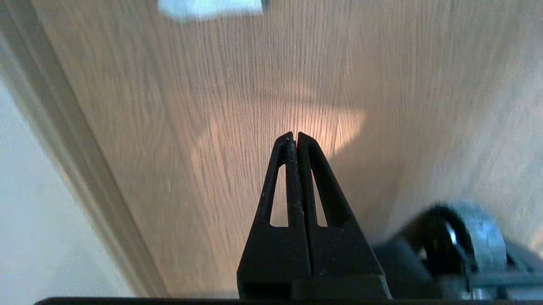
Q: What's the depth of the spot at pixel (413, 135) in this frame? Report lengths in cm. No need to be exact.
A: 44 centimetres
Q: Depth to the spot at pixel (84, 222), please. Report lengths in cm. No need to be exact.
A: 41 centimetres
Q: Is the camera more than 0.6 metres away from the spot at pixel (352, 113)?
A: no
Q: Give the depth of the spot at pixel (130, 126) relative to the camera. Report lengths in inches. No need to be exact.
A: 16 inches
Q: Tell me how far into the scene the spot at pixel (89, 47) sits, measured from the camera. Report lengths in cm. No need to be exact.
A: 33 centimetres
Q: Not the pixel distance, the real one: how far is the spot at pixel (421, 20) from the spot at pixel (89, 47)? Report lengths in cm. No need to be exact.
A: 41 centimetres
